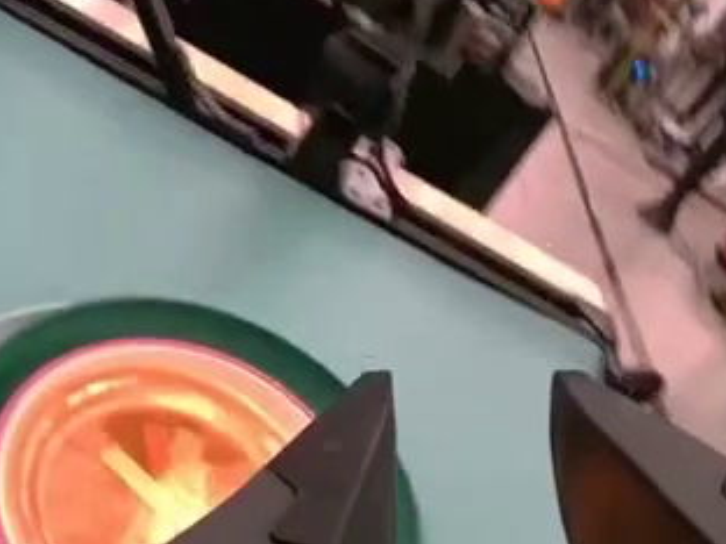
- the orange plate at (131,454) z-depth: 40 centimetres
- camera-to-pixel (129,80) distance: 77 centimetres
- range to pixel (68,47): 76 centimetres
- sensor-to-pixel (645,533) distance: 7 centimetres
- pixel (461,282)/pixel (89,163) farther from lens: pixel (461,282)
